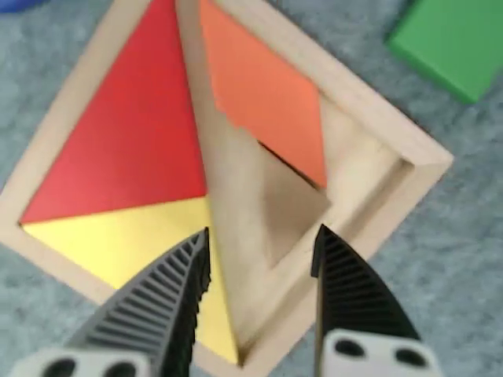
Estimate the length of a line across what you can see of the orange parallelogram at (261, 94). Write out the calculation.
True size ≈ 2.6 cm
Endpoints: (237, 125), (287, 63)
Size in pixels = sqrt((287 - 237)^2 + (125 - 63)^2) = 80 px
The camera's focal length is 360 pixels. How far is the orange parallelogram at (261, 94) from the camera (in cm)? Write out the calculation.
Distance from the camera = focal length * true size / size in pixels = 360 * 2.6 / 80 = 11.7 cm
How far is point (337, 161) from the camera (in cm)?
13.0
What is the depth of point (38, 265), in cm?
14.0
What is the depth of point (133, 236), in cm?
13.0
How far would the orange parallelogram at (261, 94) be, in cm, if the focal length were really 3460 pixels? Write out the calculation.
Distance from the camera = focal length * true size / size in pixels = 3460 * 2.6 / 80 = 112.5 cm
